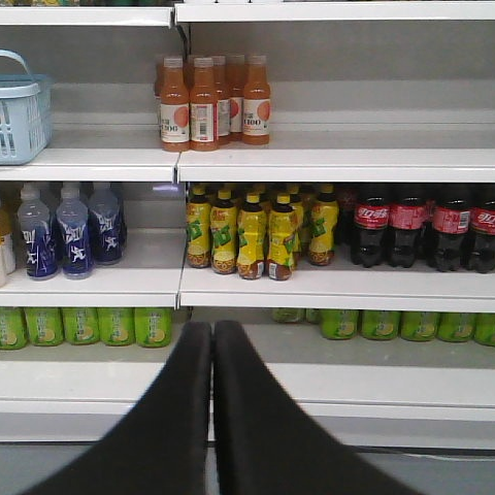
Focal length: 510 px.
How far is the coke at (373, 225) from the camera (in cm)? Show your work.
Real size ≈ 7.4 cm
Endpoints: (354, 222), (385, 227)
Size in pixels = √((385 − 354)² + (227 − 222)²) = 31 px
Depth = focal length × real size / size in pixels = 510 × 7.4 / 31 = 121.7 cm
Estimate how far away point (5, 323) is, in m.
1.346
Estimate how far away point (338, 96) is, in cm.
130.1
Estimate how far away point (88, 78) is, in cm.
131.3
